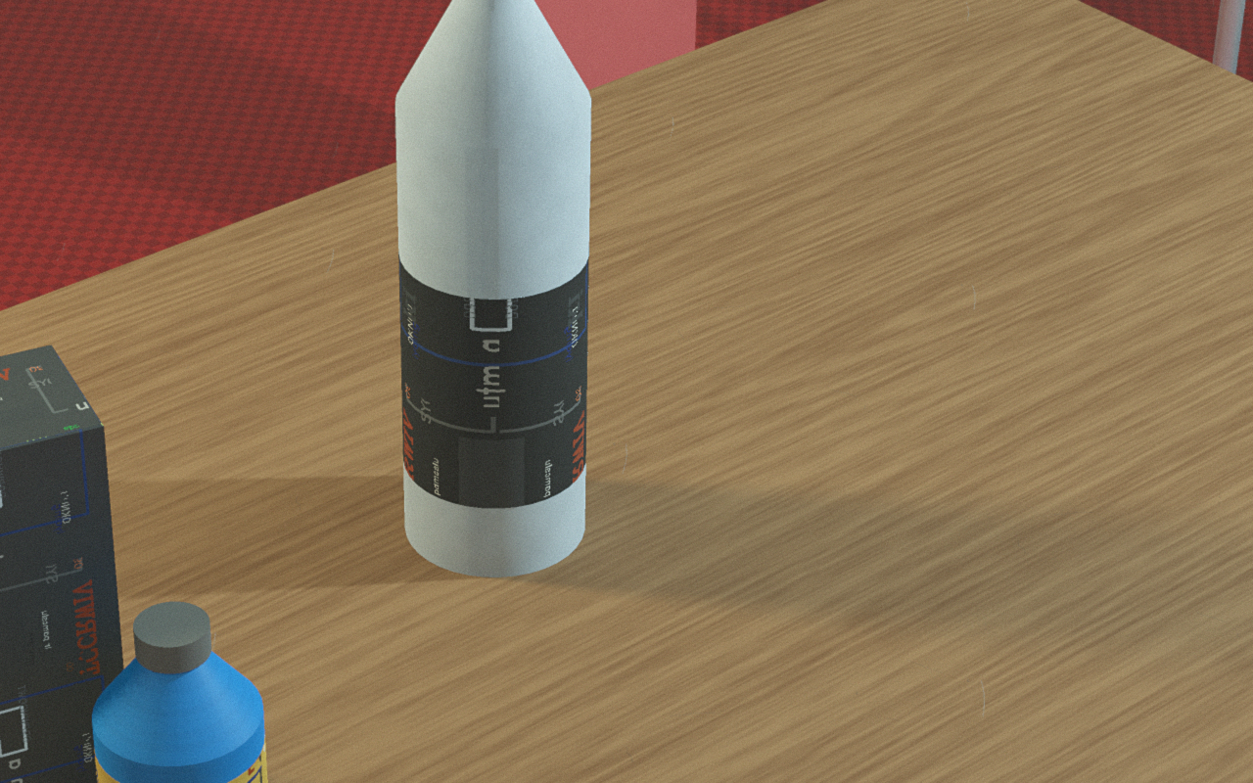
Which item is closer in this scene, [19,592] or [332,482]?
[19,592]

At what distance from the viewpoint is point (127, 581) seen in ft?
5.04

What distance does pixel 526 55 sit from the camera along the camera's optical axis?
4.654ft

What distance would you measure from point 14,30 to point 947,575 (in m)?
2.11

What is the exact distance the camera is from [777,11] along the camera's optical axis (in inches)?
138.63

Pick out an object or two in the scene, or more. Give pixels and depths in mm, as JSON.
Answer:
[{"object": "bottle", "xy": [178, 709], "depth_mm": 1267}]

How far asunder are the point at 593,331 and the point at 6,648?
1.649 feet

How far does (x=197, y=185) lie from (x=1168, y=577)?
178.0 centimetres

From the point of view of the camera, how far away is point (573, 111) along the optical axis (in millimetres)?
1436

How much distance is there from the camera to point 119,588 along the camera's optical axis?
1.53 m

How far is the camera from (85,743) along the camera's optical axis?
53.23 inches

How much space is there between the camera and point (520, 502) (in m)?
1.52

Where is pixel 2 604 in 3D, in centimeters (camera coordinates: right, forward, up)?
(-25.0, 129.7, -8.5)

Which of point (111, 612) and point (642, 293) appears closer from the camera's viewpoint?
point (111, 612)

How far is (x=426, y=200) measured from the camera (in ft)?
4.74

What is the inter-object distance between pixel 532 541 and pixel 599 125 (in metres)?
0.45

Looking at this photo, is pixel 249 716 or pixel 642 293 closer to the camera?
pixel 249 716

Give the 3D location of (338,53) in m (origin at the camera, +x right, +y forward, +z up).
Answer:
(-0.304, 3.417, 0.357)
